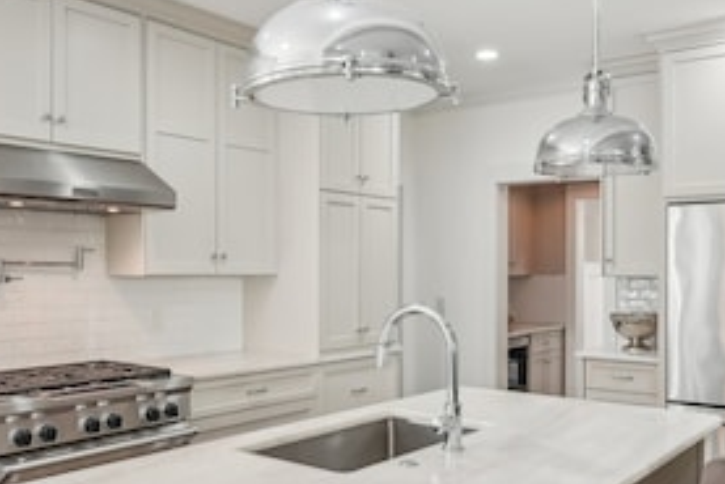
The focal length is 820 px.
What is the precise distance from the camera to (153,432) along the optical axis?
3.34 m

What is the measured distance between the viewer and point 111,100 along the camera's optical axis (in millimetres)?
3671

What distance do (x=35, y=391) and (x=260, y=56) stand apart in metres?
2.00

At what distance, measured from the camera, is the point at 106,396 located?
10.4 ft

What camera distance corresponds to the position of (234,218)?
13.9 ft

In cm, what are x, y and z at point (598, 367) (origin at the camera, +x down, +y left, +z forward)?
(73, -136, 468)

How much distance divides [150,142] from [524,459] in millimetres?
2439

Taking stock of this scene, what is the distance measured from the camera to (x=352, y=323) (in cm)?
459

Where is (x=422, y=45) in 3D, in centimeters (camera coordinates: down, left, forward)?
(-36, -11, 151)

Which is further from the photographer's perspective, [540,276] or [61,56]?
[540,276]

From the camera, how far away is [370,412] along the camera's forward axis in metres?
2.73

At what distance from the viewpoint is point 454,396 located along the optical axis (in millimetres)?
2253

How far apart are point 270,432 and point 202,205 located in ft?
6.25

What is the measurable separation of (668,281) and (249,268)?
7.25 ft

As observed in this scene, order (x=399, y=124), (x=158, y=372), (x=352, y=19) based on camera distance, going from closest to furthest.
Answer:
1. (x=352, y=19)
2. (x=158, y=372)
3. (x=399, y=124)

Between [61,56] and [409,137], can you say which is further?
[409,137]

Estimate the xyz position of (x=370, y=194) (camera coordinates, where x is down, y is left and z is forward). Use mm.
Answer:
(-269, -49, 4808)

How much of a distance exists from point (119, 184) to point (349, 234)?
1.53 m

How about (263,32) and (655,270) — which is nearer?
(263,32)

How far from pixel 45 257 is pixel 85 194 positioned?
60 centimetres

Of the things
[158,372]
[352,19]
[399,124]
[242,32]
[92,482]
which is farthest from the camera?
[399,124]

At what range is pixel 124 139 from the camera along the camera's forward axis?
3706 mm

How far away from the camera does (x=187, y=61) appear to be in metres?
4.03
